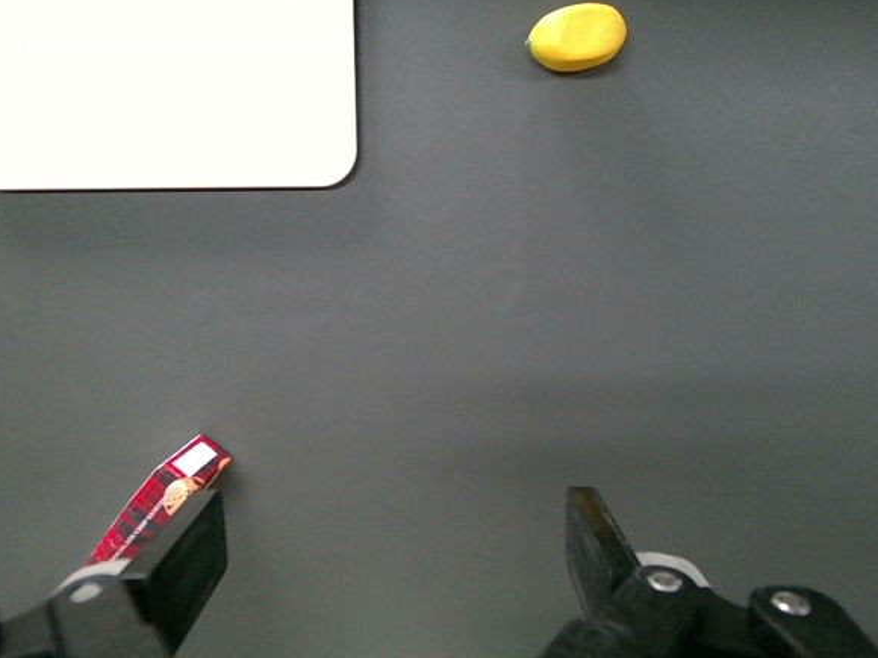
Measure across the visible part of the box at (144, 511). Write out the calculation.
Actual size ≈ 16.2 cm
Edge pixels: (90, 563), (217, 444)
Apparent size = √((217 - 90)² + (563 - 444)²) = 174 px
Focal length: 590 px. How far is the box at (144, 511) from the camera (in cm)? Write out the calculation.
Depth = focal length · actual size / apparent size = 590 · 16.2 / 174 = 54.9 cm
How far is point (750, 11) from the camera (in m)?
0.537
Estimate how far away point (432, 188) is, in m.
0.561
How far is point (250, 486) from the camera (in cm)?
60.5
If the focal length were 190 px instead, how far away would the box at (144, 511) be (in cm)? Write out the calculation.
Depth = focal length · actual size / apparent size = 190 · 16.2 / 174 = 17.7 cm
